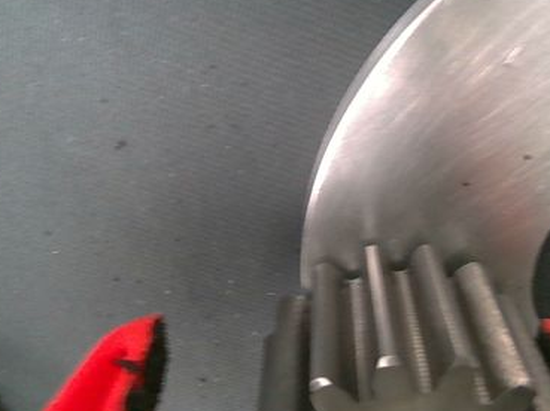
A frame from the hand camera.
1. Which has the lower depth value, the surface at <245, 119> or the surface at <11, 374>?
the surface at <245, 119>
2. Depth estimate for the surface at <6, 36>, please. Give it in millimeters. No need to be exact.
roughly 96 mm
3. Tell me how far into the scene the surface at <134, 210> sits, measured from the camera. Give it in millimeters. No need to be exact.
roughly 110 mm
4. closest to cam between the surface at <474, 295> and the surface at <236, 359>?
the surface at <474, 295>
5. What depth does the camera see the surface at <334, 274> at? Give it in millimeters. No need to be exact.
roughly 100 mm
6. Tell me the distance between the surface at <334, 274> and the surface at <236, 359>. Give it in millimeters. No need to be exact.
roughly 40 mm
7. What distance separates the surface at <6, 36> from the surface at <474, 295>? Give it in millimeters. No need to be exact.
roughly 87 mm
